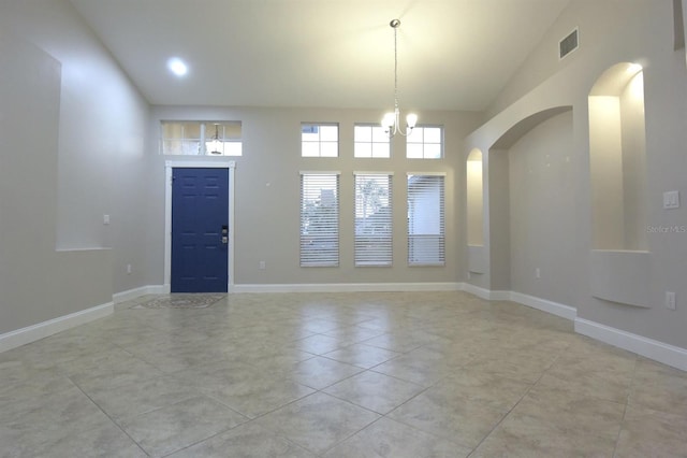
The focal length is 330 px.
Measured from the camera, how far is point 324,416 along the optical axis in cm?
179

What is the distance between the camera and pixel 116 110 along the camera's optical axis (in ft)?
16.4

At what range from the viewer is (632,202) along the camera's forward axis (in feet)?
10.7

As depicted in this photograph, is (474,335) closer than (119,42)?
Yes

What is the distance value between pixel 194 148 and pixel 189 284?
250 centimetres

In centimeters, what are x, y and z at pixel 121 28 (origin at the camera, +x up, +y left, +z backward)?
(274, 303, -451)

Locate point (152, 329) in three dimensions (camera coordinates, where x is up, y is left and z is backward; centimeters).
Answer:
(-110, 209, -362)

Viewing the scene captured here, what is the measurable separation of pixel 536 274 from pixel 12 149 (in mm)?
6229

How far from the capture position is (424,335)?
333 centimetres

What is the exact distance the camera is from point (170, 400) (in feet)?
6.50

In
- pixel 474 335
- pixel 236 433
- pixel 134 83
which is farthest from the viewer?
pixel 134 83

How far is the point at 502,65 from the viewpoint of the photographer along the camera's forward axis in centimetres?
520

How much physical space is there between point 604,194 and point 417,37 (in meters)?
3.17

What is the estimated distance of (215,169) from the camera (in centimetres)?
607

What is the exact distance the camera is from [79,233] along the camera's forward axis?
13.9 ft

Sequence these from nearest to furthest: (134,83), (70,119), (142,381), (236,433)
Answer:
(236,433), (142,381), (70,119), (134,83)

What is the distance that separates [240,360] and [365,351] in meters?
1.04

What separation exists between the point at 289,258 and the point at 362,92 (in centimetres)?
323

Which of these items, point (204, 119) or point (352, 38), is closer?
point (352, 38)

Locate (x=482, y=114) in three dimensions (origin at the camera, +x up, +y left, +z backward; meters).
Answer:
(2.19, -2.67, -6.33)

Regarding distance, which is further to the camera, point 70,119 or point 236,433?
point 70,119

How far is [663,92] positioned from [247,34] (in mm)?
4713

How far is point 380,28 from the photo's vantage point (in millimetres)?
4562
